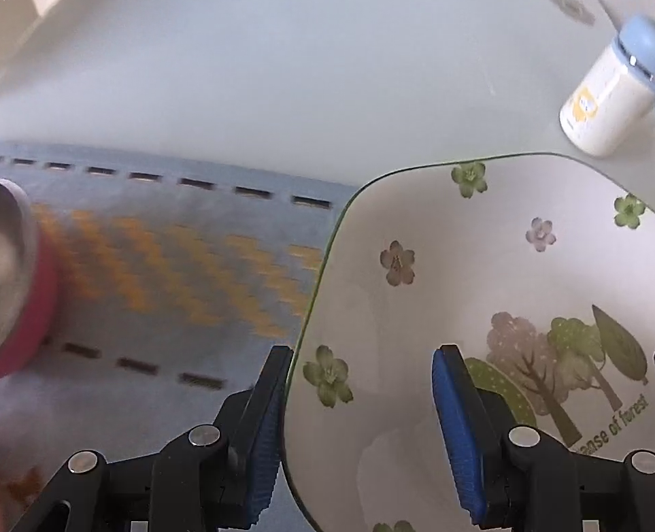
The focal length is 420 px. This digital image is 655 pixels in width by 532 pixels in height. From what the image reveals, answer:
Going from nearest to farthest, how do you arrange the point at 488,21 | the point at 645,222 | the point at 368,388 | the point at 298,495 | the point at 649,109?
the point at 298,495
the point at 368,388
the point at 645,222
the point at 649,109
the point at 488,21

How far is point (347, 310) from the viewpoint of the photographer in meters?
0.133

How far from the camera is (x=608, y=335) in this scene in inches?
6.09

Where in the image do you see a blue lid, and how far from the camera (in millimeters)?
(651,50), 218 millimeters

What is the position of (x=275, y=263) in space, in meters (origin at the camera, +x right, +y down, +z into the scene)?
(-0.032, -0.001, 0.255)

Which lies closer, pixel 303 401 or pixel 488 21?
pixel 303 401

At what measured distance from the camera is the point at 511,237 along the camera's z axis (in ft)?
0.547

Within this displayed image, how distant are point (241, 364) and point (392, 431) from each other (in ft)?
0.405

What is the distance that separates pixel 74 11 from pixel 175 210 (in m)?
0.319

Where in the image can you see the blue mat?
(177, 258)

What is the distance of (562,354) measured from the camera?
15.3 centimetres

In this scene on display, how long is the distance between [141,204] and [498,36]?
1.330 ft

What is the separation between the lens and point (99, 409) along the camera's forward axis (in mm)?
207

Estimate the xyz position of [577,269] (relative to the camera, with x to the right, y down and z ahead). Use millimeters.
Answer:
(113, 2, 166)

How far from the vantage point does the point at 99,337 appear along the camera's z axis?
0.223 metres

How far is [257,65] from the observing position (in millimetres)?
322

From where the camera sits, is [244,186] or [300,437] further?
[244,186]

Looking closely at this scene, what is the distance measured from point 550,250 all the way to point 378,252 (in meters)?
0.084

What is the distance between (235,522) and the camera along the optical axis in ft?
0.228

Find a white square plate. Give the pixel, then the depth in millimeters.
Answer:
(503, 286), 163 millimeters
